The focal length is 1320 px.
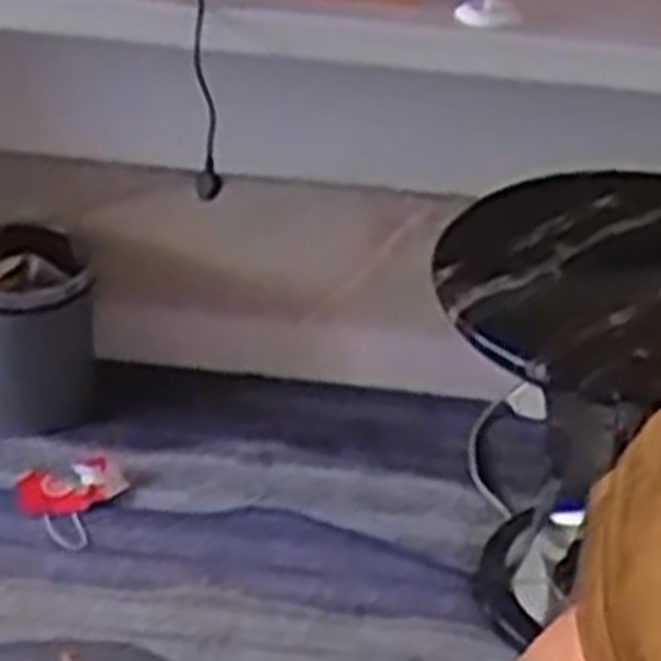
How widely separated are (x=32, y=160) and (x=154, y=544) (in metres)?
0.671

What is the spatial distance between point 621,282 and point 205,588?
0.715 metres

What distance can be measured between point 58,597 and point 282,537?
0.354 m

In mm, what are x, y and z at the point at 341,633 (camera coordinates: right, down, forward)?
(15, 408, 1760)

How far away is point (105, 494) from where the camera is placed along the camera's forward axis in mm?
1970

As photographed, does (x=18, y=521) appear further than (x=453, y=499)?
No

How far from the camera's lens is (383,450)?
2.175 meters

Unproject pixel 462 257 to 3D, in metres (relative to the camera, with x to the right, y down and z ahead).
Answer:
(0.157, -0.086, 1.584)

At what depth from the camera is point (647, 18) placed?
191.4 centimetres

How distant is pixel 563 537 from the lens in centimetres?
191.6

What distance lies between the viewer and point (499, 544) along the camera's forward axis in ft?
6.311

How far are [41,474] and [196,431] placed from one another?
27.1 centimetres

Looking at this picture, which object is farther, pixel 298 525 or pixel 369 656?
pixel 298 525

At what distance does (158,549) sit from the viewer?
1.878m

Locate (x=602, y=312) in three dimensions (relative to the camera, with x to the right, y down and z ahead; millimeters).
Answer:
(303, -20, 1484)

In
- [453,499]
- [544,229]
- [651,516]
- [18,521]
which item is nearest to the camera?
[651,516]

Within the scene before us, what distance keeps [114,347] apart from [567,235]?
0.818 metres

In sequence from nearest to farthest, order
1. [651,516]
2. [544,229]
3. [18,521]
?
[651,516]
[544,229]
[18,521]

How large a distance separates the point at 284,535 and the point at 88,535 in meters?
0.289

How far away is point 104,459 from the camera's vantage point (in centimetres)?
202.5

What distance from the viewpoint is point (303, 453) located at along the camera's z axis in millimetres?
2140

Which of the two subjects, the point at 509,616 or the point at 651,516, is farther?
the point at 509,616

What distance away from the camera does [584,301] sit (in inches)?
59.43
